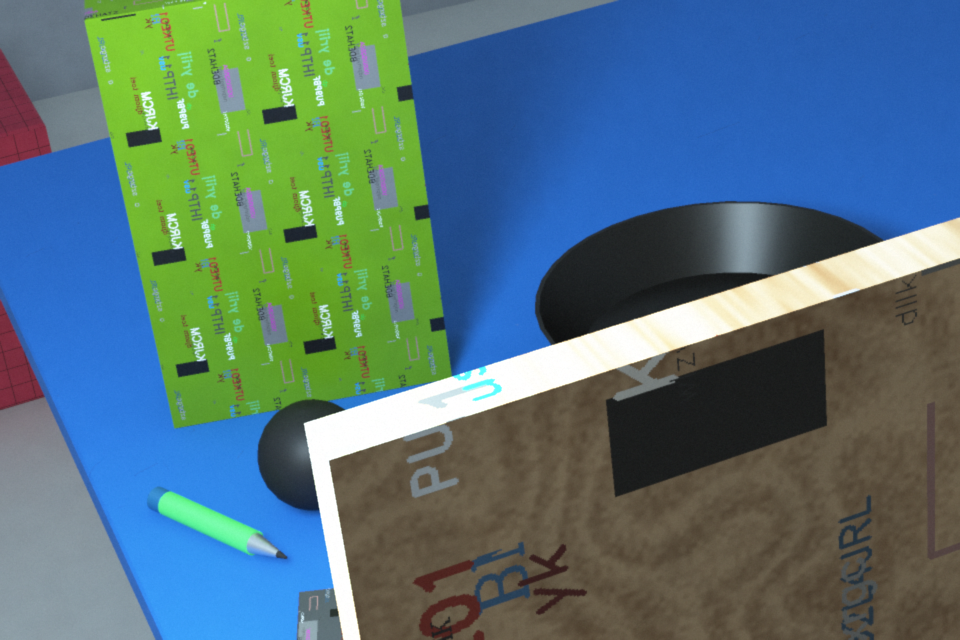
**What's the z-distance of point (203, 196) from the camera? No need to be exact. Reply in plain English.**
The camera is 132 centimeters from point (203, 196).

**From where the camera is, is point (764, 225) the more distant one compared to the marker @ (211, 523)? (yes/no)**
yes

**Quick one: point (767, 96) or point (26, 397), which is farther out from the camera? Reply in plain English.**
That's point (26, 397).

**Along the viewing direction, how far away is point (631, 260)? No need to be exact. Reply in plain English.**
148 centimeters from the camera.

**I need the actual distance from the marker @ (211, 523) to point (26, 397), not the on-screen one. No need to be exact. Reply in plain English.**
Around 180 centimeters, point to point.

